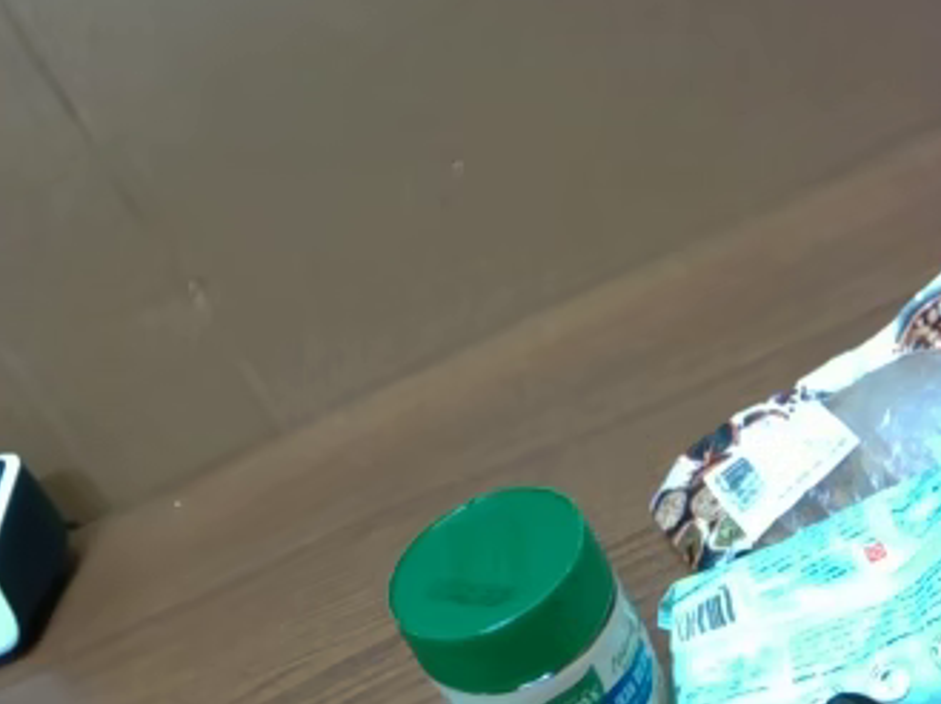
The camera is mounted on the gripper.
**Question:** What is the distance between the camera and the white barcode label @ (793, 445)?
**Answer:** 12.8 in, roughly.

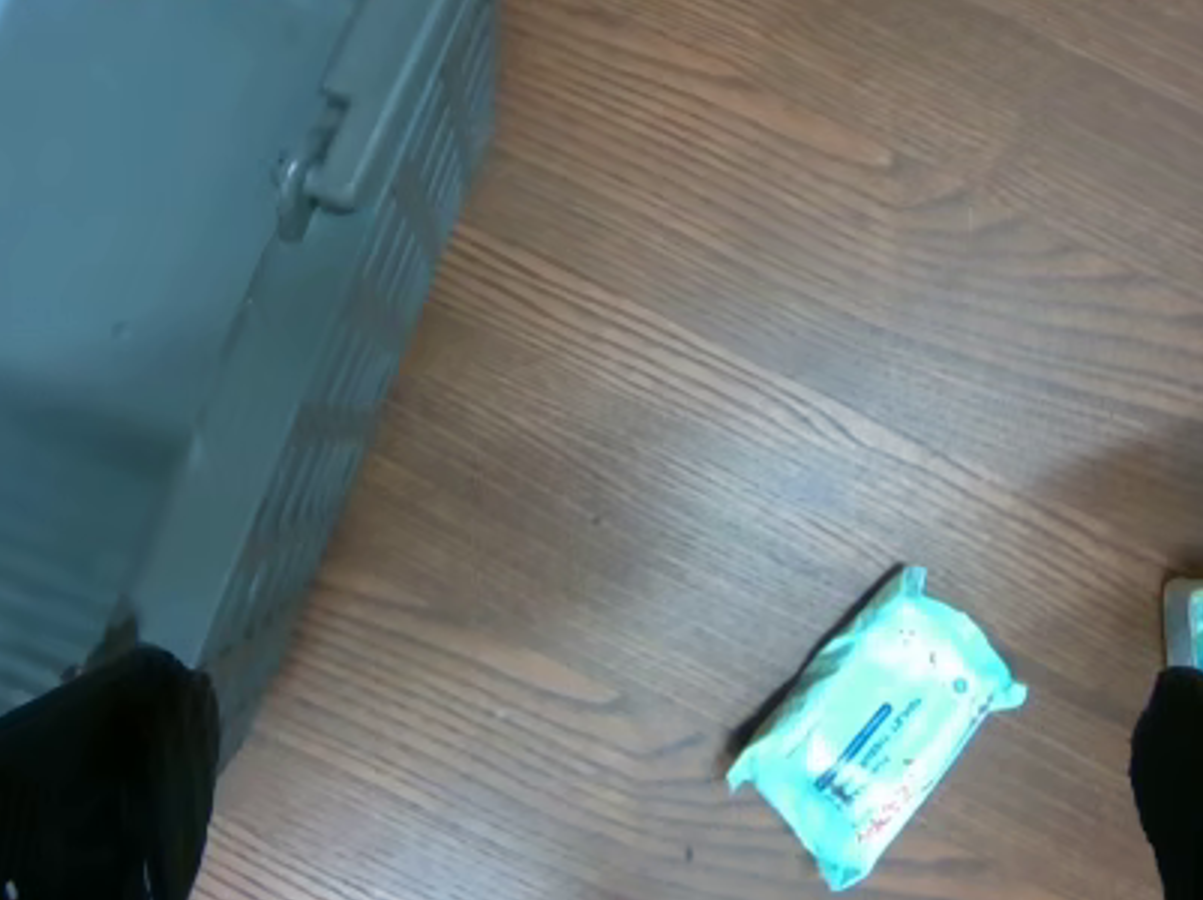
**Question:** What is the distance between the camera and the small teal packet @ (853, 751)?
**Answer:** 16.5 in, roughly.

